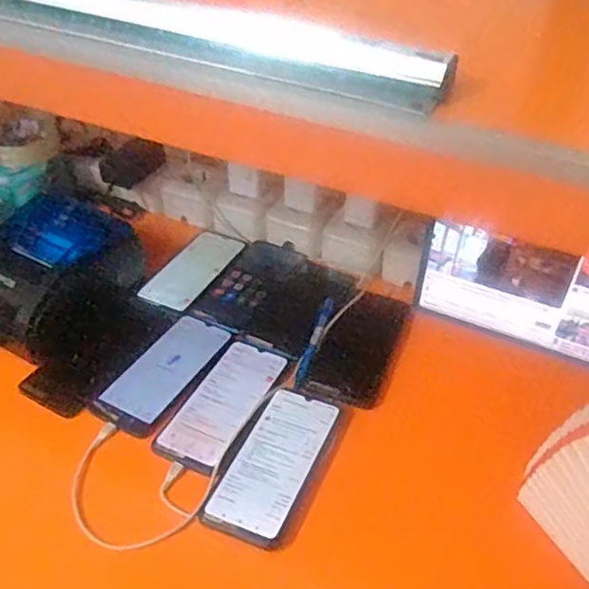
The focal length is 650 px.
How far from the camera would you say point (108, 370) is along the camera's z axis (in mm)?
697

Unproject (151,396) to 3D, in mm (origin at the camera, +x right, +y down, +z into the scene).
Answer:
(-149, 106, 670)

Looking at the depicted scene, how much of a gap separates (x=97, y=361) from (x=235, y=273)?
0.210m

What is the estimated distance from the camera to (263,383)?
2.248 ft

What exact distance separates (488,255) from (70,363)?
1.517ft

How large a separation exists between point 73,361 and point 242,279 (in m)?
0.226

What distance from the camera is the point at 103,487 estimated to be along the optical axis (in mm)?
604

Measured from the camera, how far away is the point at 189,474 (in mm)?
603

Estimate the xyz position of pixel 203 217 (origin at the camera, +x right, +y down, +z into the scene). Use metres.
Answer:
(-0.125, -0.104, 0.905)

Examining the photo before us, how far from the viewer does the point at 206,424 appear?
642 mm

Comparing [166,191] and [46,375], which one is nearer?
[46,375]

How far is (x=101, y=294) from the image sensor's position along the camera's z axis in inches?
29.75

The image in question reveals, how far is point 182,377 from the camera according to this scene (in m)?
0.690

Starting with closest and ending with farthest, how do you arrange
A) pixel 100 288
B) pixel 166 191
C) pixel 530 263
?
1. pixel 530 263
2. pixel 100 288
3. pixel 166 191

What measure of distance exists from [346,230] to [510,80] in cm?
26.7

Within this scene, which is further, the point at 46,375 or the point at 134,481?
the point at 46,375

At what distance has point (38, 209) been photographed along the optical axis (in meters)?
0.776

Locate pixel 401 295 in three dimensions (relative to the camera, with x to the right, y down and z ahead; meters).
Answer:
(0.133, 0.003, 0.811)

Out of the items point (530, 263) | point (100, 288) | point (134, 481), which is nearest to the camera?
point (134, 481)

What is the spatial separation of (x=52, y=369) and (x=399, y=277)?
419 millimetres

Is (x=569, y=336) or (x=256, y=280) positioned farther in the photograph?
(x=256, y=280)

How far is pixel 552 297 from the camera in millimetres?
673

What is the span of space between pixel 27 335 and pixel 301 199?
0.371m
